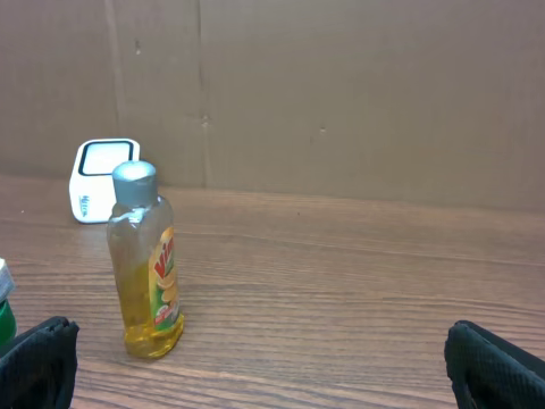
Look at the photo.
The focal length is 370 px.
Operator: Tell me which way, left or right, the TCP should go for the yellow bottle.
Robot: Left
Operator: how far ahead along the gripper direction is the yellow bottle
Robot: Around 165 mm
